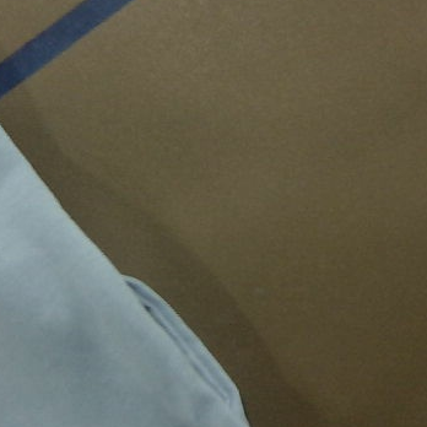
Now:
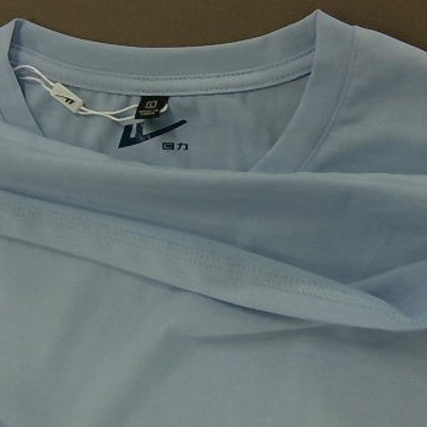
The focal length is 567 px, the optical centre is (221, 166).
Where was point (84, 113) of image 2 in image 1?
out of view
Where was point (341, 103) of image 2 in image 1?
out of view
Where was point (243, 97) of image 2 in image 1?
out of view
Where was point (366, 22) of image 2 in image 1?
out of view
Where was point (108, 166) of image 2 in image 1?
out of view
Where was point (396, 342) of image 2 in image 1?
out of view
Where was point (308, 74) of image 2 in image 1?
out of view
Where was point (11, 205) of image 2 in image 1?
out of view
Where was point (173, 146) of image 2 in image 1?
out of view
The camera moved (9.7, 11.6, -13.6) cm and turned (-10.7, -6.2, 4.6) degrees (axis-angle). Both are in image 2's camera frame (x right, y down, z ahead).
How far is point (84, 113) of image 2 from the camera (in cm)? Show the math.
In image 1: out of view, so can't triangulate
Estimated depth ≈ 30.2 cm
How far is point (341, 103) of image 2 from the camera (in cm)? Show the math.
In image 1: out of view, so can't triangulate
Estimated depth ≈ 27.0 cm
